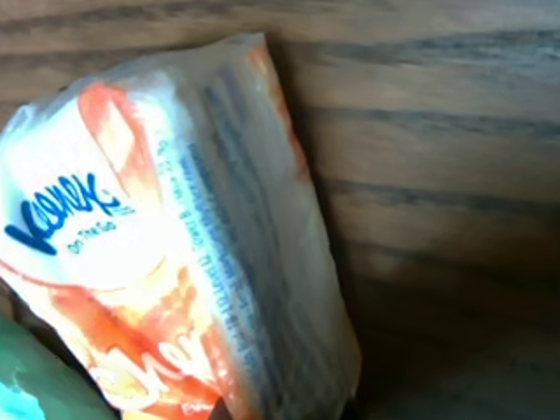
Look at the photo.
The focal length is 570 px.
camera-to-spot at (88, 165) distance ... 3.1 inches
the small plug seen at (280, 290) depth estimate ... No small plug visible
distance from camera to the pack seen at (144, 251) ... 3.2 inches
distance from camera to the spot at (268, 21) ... 3.0 inches
